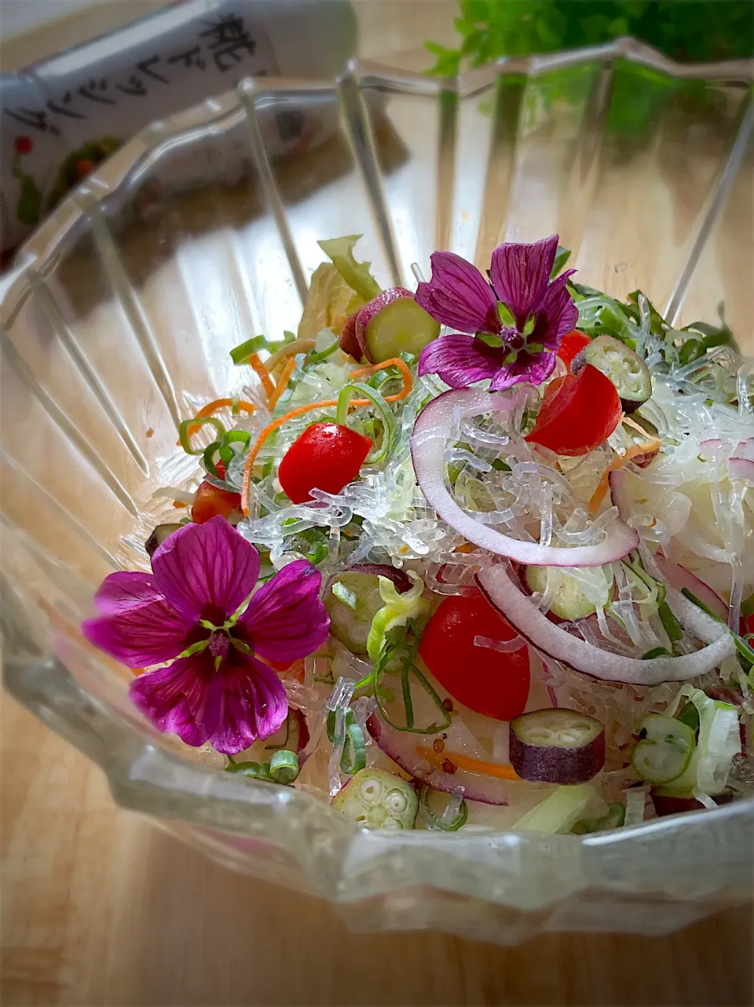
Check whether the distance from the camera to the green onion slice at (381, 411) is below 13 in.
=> Yes
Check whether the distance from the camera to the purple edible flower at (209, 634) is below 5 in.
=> No
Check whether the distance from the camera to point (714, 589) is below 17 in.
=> Yes
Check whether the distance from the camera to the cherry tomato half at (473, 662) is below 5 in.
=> No
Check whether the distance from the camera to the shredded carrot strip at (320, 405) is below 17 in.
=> Yes
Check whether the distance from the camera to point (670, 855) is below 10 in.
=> Yes
